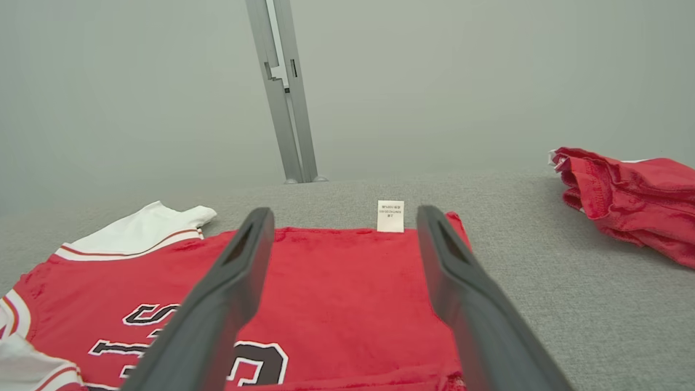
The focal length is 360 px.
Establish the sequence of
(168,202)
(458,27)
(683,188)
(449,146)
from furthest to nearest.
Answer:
(449,146) > (458,27) > (168,202) > (683,188)

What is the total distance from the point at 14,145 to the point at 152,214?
2.398 ft

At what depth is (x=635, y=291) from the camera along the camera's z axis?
0.270 meters

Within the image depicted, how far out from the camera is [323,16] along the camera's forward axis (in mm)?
671

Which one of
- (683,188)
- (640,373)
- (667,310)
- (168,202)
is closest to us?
(640,373)

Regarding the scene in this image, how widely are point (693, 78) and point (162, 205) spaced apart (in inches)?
37.75

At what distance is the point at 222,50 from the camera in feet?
2.332

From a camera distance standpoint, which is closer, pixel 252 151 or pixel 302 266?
pixel 302 266

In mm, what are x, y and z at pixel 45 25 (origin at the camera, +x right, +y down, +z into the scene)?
(-642, -361, 704)

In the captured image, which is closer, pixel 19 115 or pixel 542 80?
pixel 542 80

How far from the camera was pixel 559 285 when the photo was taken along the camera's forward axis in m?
0.283

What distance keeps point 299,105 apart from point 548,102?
0.500 m

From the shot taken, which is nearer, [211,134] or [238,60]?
[238,60]

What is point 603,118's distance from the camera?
725mm

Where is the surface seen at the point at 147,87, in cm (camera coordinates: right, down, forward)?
(-43.7, -23.7, 75.5)

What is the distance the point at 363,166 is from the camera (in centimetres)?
81.1

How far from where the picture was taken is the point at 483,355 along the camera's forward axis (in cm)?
6.7

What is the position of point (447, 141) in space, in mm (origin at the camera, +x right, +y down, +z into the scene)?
(211, -115, 769)

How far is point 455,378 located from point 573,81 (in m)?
0.695

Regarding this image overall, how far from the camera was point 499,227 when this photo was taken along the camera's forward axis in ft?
1.161

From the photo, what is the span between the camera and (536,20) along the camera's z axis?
2.138 feet

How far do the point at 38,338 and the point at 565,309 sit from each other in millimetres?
410

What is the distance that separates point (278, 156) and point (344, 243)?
20.11 inches
